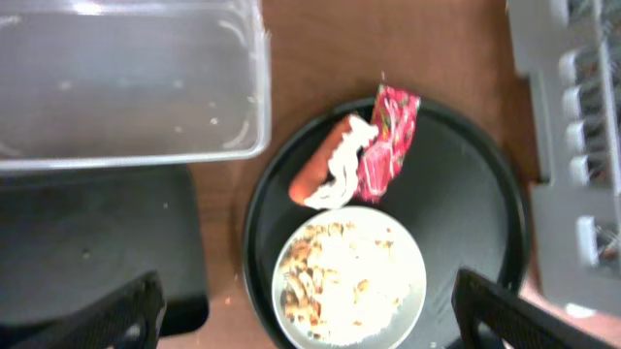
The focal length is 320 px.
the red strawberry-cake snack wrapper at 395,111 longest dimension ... 13.9 centimetres.
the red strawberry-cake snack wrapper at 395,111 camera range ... 37.5 centimetres.
